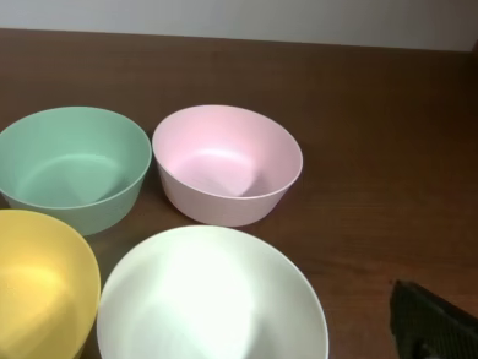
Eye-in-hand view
If I add a logo on one half, which half keeps it off the part of the green bowl at (68, 163), left or right?
Answer:
right
Sweeping your eyes across from the right edge, would the yellow bowl at (10, 249) be seen before or after the midpoint?
Answer:
after
